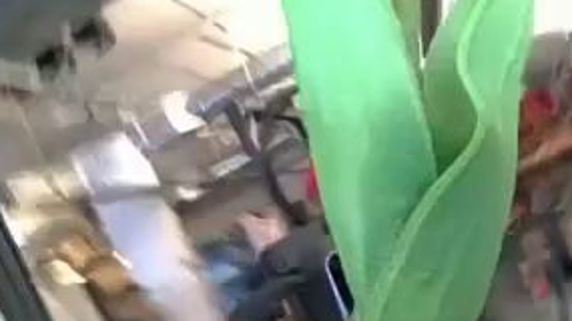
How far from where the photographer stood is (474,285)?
82 mm

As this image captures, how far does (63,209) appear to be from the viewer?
4326 millimetres

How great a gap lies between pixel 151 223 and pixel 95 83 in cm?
100.5

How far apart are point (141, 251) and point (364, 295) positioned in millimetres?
4438

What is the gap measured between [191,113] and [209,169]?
1.308 ft

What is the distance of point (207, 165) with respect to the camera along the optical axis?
451.3 cm

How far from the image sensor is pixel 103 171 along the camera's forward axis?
4.46 meters

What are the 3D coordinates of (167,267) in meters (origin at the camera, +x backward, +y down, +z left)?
(-4.394, 0.726, 0.794)

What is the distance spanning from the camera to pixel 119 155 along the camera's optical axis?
177.01 inches

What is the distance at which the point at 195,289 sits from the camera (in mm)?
4400

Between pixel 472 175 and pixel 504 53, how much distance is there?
17mm

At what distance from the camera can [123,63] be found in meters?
4.45

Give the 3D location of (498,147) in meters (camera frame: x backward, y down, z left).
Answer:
(-0.081, -0.002, -0.027)

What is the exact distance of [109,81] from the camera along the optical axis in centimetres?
448.5

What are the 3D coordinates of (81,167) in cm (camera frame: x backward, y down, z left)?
(-444.9, 5.5, 136.1)

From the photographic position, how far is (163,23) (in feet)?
14.40

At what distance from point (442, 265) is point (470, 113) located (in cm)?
2.0

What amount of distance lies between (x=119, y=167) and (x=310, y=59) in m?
4.54
